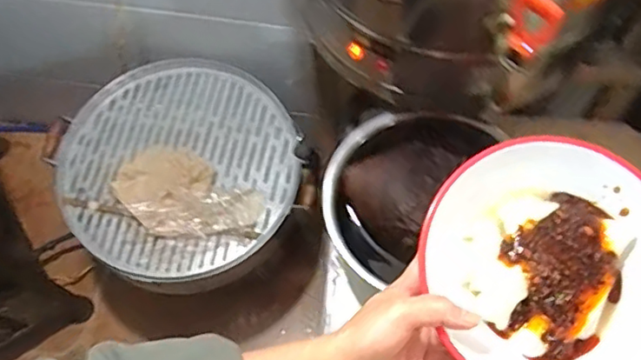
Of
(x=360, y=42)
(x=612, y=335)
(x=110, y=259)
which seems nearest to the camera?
(x=612, y=335)

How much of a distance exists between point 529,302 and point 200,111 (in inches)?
35.13

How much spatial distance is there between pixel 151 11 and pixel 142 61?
12.6cm

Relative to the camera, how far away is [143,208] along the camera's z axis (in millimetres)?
1084

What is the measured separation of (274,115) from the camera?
120.8cm

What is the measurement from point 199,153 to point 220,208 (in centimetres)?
14.6

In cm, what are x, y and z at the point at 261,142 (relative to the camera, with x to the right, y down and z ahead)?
(-11.7, -7.3, 119.2)

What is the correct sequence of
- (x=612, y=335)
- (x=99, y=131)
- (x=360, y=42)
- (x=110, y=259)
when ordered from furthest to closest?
(x=99, y=131) → (x=110, y=259) → (x=360, y=42) → (x=612, y=335)

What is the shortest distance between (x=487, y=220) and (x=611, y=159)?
108mm

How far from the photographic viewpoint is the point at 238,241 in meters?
1.095

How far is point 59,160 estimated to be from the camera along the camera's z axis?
1.170m

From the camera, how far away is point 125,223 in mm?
1129

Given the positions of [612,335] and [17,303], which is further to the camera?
[17,303]

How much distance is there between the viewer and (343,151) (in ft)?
2.042

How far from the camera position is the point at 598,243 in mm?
474

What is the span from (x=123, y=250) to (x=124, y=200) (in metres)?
0.091

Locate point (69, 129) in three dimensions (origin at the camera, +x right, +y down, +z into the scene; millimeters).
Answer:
(-489, -98, 1187)

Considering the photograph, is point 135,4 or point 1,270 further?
point 1,270

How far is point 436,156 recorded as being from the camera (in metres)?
0.620

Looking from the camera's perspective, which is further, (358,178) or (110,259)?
(110,259)

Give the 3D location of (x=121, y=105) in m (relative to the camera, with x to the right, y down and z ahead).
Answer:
(-0.398, -0.148, 1.220)

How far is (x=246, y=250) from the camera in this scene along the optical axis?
1093mm

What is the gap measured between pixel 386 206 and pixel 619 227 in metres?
0.210
